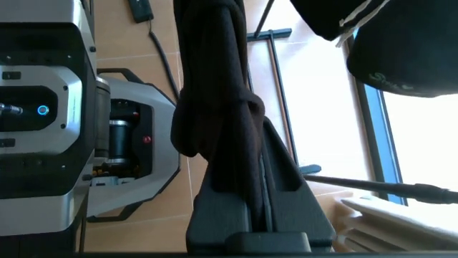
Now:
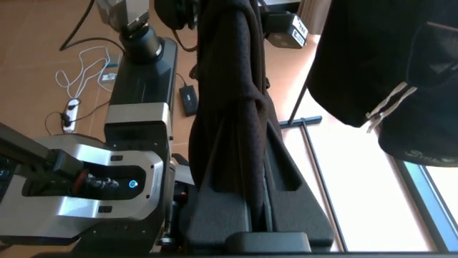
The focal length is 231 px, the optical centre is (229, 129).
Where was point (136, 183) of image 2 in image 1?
[47, 109]
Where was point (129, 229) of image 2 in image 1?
[45, 165]
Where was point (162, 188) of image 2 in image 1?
[82, 115]
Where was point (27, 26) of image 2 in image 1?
out of view
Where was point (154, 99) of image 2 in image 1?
out of view
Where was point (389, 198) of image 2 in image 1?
[343, 117]
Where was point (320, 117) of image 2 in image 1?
[289, 30]
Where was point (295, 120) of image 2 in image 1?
[262, 32]
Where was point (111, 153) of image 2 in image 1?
[4, 69]
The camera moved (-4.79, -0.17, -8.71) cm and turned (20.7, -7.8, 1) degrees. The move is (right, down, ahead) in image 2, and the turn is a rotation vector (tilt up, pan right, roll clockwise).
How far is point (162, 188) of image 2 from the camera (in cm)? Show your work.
Match in image 1: (82, 115)
Lens distortion: small
Without the rotation = (82, 115) rotated by (-20.7, 7.8, -1) degrees = (118, 201)
Parallax in x = 118 - 162 = -44 px
Pixels from centre = 118 - 229 = -111 px
Depth = (focal length * move right - pixels from centre * move ahead) / parallax = (231 * (-4.79) - (-111) * (-8.71)) / (-44) = (-1106.49 - 966.81) / (-44) = -2073.3 / (-44) = 47.1 cm
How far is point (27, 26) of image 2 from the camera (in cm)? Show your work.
Match in image 1: out of view, so can't triangulate
Estimated depth: about 208.5 cm
